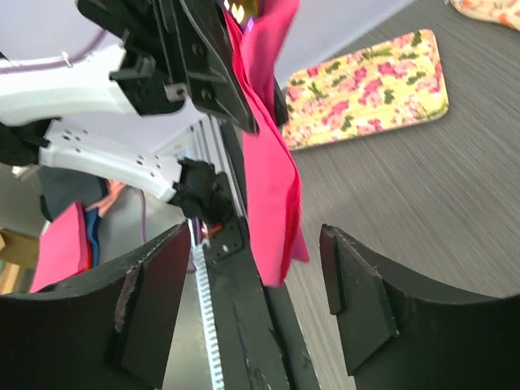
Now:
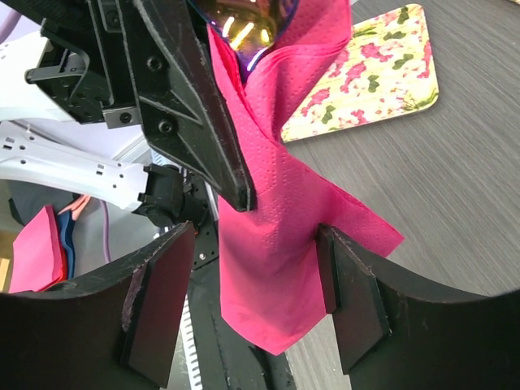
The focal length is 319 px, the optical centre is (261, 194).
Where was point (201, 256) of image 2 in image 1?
[225, 248]
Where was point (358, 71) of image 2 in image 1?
[375, 86]
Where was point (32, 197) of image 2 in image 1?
[64, 194]
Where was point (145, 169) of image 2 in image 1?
[178, 162]
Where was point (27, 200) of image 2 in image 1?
[58, 196]
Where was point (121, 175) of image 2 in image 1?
[158, 166]
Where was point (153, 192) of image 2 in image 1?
[186, 181]
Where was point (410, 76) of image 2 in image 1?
[423, 91]
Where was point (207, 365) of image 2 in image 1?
[227, 348]
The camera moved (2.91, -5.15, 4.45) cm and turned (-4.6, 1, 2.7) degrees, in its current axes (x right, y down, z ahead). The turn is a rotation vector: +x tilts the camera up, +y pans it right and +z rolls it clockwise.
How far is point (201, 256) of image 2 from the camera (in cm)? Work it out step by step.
In image 1: (225, 248)
Lens distortion: small
Without the rotation = (225, 248) rotated by (4.6, -1, -2.7) degrees = (222, 224)
Shift in y = 224 - 256 = -32 px
Pixels from centre = 224 - 194 = 30 px
Depth = (focal length * move down - pixels from centre * move ahead) / shift = (319 * (-5.15) - 30 * 4.45) / (-32) = (-1642.85 - 133.5) / (-32) = -1776.35 / (-32) = 55.5 cm
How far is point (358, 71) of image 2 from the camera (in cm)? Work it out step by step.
In image 1: (375, 86)
Lens distortion: small
Without the rotation = (375, 86) rotated by (4.6, -1, -2.7) degrees = (366, 52)
Shift in y = 52 - 71 = -19 px
Pixels from centre = 52 - 194 = -142 px
Depth = (focal length * move down - pixels from centre * move ahead) / shift = (319 * (-5.15) - (-142) * 4.45) / (-19) = (-1642.85 - (-631.9)) / (-19) = -1010.95 / (-19) = 53.2 cm
